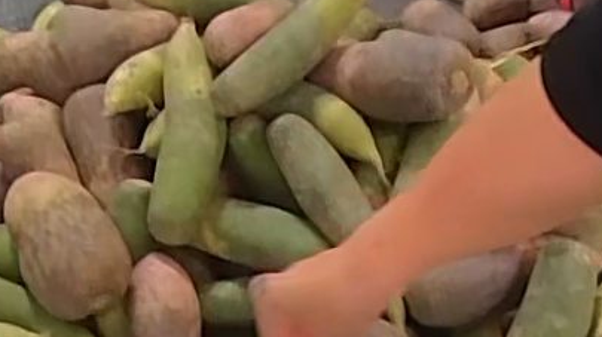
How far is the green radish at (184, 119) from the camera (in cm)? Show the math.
Edges: (194, 25), (173, 246)
Real size ~ 20.9 cm
Apparent size = sqrt((194 - 173)**2 + (246 - 25)**2) = 222 px
Focal length ~ 830 px
Depth = focal length * real size / apparent size = 830 * 20.9 / 222 = 78.1 cm
